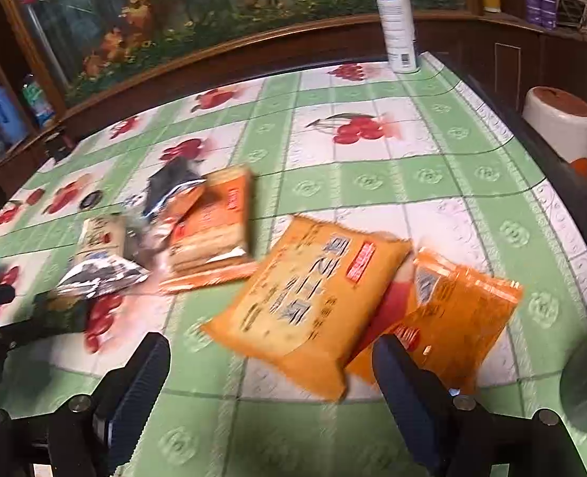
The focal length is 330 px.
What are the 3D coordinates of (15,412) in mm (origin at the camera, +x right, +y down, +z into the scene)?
(-213, 133, 155)

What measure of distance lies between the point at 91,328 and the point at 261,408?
0.481 ft

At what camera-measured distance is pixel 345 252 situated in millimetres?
179

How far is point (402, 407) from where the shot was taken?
7.8cm

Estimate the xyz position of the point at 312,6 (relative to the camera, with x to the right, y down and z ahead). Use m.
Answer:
(0.083, -0.829, 0.953)

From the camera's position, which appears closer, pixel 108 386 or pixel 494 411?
pixel 108 386

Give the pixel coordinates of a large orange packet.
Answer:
(303, 299)

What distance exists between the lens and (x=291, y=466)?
0.120m

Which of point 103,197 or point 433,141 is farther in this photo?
point 103,197

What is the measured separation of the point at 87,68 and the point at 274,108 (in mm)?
1279

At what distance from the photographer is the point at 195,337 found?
182 millimetres

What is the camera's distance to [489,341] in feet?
0.419

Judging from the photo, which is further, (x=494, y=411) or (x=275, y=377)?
(x=275, y=377)

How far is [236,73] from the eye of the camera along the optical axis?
1.090 m

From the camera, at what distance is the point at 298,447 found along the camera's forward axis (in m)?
0.126

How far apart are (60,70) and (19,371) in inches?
60.46

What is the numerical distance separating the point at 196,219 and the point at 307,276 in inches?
4.00

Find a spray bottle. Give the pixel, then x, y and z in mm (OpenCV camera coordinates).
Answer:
(396, 18), at (144, -295, 351)

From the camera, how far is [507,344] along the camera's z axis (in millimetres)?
135

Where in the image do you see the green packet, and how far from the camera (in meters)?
(65, 310), 0.209 meters
